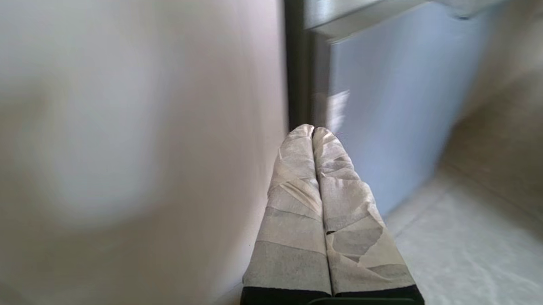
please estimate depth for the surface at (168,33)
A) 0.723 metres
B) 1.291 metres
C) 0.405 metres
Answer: C
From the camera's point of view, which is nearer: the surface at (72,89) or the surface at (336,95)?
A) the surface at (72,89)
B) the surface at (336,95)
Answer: A
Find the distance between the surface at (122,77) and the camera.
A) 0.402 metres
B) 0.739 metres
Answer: A
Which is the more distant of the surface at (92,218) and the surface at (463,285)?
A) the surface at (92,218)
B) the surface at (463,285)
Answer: B
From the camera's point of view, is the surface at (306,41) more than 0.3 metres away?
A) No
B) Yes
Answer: B
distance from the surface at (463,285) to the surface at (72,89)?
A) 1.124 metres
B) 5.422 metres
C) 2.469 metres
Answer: A
